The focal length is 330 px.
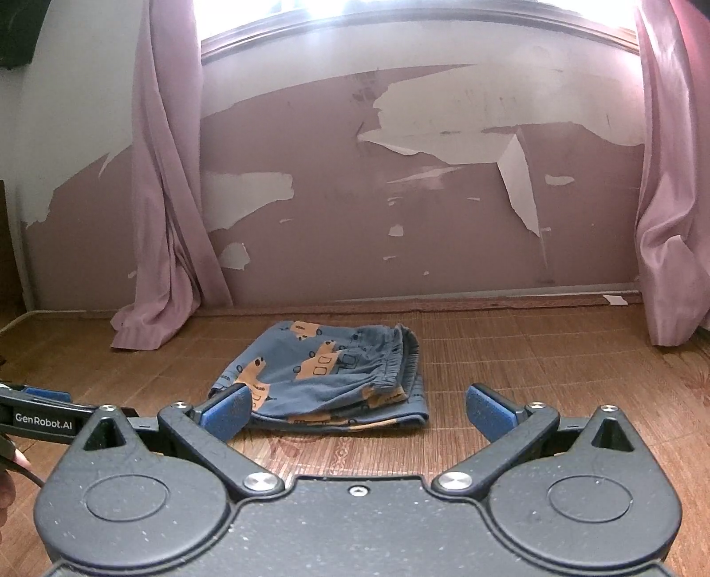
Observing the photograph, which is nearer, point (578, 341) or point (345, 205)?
point (578, 341)

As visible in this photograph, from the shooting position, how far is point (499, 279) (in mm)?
617

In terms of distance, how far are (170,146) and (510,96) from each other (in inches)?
26.47

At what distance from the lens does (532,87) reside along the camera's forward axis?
47.4cm

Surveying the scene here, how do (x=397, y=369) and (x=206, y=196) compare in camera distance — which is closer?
(x=397, y=369)

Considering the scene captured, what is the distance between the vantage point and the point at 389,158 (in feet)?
1.889

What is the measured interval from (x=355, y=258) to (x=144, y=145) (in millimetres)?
511

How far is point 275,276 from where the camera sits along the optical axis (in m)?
0.689

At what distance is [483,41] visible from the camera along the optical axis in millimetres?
458

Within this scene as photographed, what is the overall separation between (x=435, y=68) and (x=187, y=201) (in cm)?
55.6

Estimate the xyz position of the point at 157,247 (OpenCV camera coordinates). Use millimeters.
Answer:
(-413, -121, 569)

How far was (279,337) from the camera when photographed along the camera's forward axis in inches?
16.56

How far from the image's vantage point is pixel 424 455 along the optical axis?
0.271 meters

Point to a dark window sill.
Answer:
(399,17)

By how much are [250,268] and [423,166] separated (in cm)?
41.8

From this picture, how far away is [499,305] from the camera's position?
549 millimetres

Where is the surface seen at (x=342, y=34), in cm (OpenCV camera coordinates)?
(-3.9, -54.6, 49.5)

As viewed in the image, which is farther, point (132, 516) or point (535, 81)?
point (535, 81)
